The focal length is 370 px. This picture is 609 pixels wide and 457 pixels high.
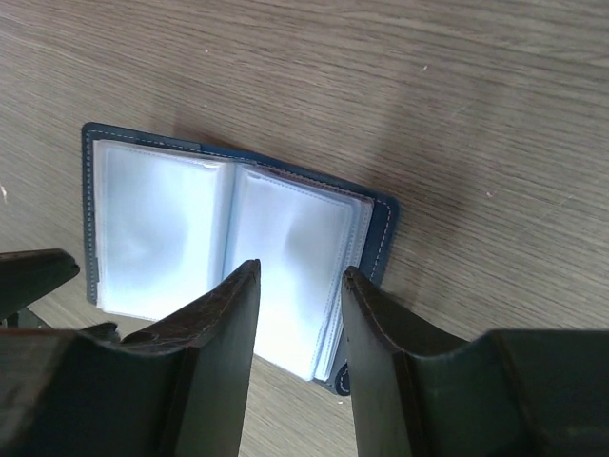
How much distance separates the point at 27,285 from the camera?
14.0cm

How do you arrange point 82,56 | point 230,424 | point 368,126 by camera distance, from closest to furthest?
1. point 230,424
2. point 368,126
3. point 82,56

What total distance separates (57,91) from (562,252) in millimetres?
293

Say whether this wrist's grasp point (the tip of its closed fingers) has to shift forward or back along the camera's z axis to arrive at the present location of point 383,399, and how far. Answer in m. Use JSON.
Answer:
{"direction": "back", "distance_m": 0.079}

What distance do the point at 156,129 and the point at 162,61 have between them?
0.117 feet

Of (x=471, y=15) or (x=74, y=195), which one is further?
(x=74, y=195)

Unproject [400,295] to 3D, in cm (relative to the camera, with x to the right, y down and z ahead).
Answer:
(4.1, 2.9, 16.3)

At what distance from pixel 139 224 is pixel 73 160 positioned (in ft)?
0.36

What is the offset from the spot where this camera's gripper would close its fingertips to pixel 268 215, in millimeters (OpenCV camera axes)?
(-14, -24, 22)

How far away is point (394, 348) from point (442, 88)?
107 mm

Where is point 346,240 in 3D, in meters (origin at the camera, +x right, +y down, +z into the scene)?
(0.017, 0.005, 0.157)

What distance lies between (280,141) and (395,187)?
0.189ft

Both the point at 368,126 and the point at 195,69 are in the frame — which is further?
the point at 195,69

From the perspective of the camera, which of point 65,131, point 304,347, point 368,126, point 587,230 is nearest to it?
point 587,230

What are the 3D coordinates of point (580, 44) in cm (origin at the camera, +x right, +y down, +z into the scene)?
(8.7, -5.8, 11.6)

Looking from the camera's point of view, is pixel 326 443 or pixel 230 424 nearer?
pixel 230 424

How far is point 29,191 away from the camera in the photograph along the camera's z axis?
28.3cm

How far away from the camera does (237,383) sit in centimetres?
10.3

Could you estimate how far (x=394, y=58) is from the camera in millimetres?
143

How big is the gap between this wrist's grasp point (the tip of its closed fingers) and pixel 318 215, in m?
0.03

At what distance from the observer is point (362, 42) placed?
0.481 feet

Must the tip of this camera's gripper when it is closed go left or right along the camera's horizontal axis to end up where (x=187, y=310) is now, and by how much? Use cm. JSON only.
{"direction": "left", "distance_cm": 2.7}

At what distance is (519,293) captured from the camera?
0.460 feet

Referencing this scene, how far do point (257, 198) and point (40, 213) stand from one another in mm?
213

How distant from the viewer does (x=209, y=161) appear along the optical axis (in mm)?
170

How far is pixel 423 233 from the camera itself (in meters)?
0.15

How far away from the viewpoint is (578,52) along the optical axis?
0.12 m
